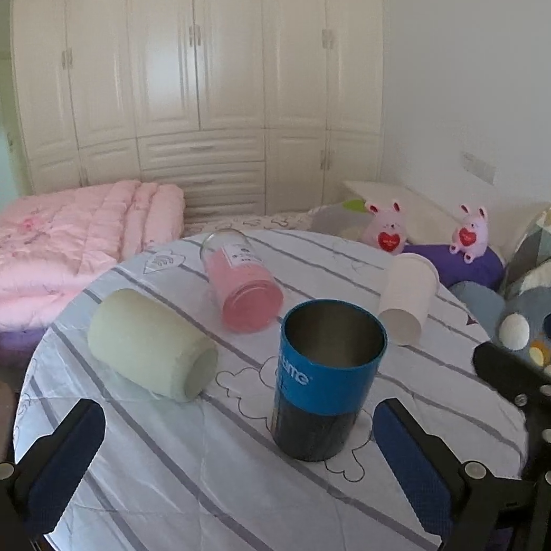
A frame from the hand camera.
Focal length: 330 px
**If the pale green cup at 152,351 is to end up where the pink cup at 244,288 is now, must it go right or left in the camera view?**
Right.

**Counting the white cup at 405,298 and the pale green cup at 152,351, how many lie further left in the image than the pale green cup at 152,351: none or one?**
None.

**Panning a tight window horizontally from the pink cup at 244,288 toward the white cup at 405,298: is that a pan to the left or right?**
Right.

